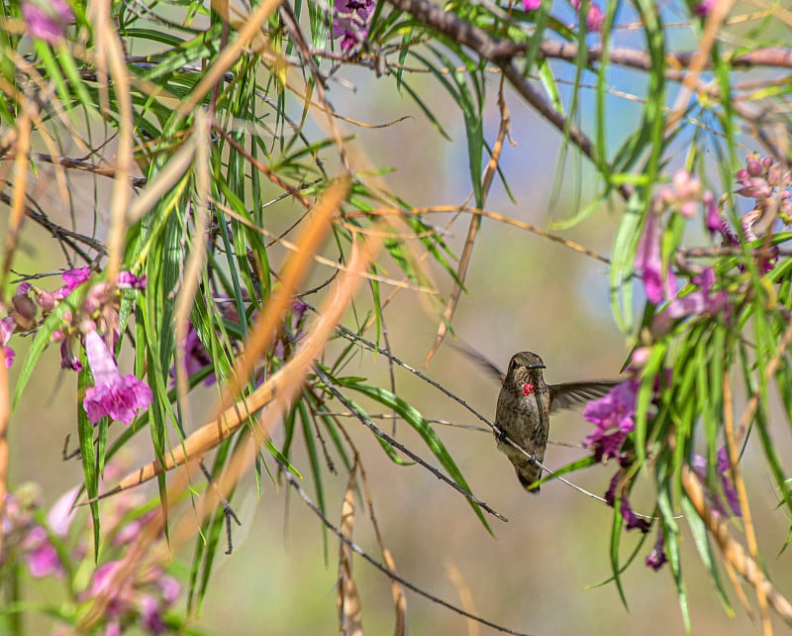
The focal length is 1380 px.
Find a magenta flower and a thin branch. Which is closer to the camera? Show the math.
Magenta flower: at (134, 597), depth ~ 94.2 cm
Thin branch: at (400, 445), depth ~ 67.1 cm
Compare the depths: 67.1 < 94.2
Closer to the camera: thin branch
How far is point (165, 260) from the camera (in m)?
0.630
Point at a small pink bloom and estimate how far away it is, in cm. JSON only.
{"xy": [112, 386], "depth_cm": 61.0}
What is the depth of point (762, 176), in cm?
61.5
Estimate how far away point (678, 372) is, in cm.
55.4
